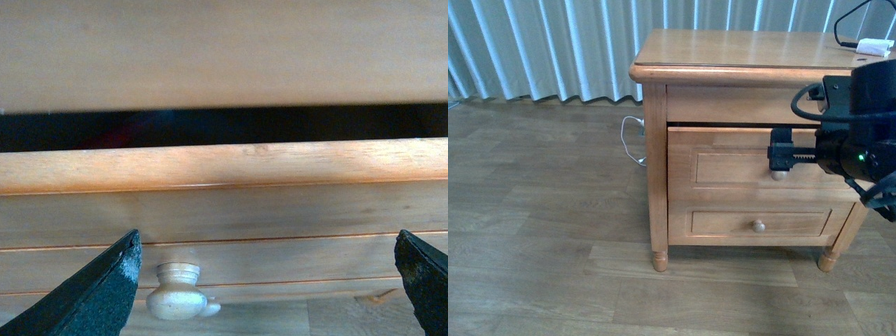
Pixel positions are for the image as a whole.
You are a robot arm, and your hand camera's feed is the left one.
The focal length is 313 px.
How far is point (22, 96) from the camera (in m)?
0.074
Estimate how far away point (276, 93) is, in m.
0.076
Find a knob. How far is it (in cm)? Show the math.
Position in the image: (177, 292)
Endpoints: (183, 263), (183, 319)
Size in pixels = 319 − 263 = 56 px
Real size ≈ 2.0 cm
Distance = focal length × real size / size in pixels = 313 × 2.0 / 56 = 11.2 cm
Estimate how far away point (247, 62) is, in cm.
6.9
